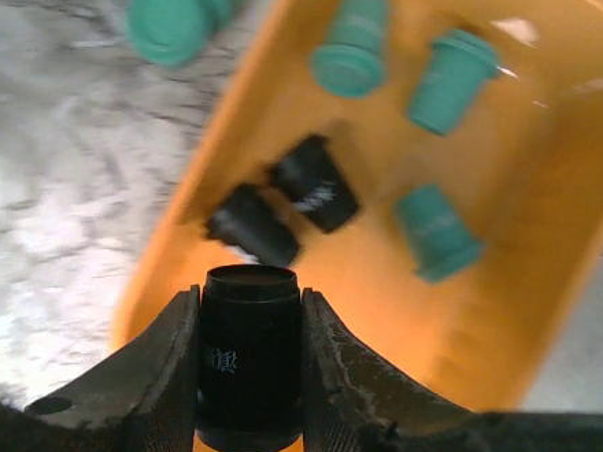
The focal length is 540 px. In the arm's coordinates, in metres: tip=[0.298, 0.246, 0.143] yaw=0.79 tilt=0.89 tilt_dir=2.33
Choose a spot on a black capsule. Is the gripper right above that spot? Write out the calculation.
Black capsule: pixel (248, 356)
Spot straight below the gripper: (238, 306)
Offset right in the picture ≈ 0.003 m
Offset up in the picture ≈ -0.008 m
Picture right, in the arm's axes = (cos(yaw), sin(yaw)) = (cos(0.79), sin(0.79)) = (0.704, 0.710)
Picture up, in the arm's axes = (-sin(yaw), cos(yaw)) = (-0.710, 0.704)
Move = offset right · picture right + offset up · picture up = 0.003 · (0.704, 0.710) + (-0.008) · (-0.710, 0.704) = (0.008, -0.004) m
Target = tip + move = (0.298, 0.246) + (0.008, -0.004) = (0.306, 0.242) m
Distance to move = √(0.008² + (-0.004)²) = 0.009 m
Lined up (within 0.02 m)? 0.009 < 0.02, so yes
